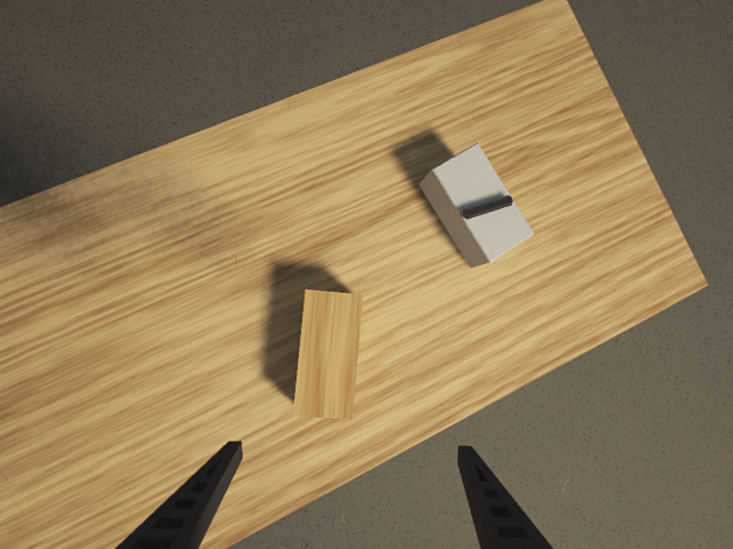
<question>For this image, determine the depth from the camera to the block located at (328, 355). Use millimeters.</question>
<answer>260 millimeters.</answer>
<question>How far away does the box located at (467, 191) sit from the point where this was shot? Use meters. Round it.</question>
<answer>About 0.28 meters from the camera.</answer>
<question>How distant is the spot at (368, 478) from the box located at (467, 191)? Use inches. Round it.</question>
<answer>About 8 inches, straight-line.</answer>
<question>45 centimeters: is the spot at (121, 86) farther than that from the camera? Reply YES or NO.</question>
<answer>NO.</answer>
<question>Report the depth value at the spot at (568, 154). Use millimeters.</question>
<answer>Somewhere near 330 millimeters.</answer>
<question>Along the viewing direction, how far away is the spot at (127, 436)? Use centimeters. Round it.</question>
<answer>About 27 centimeters from the camera.</answer>
